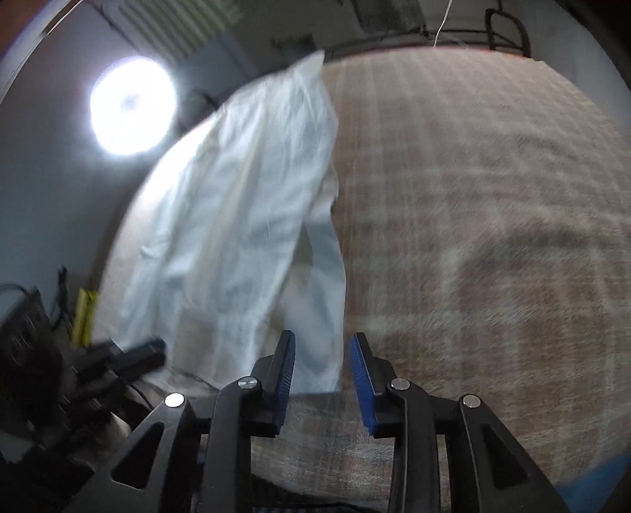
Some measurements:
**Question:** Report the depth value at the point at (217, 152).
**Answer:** 30.8 centimetres

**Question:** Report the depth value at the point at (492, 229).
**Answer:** 12.5 centimetres

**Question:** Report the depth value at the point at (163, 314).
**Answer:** 22.1 centimetres

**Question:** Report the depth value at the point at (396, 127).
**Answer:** 18.6 centimetres

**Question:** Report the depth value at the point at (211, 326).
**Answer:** 18.5 centimetres

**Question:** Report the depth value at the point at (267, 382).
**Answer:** 8.1 centimetres

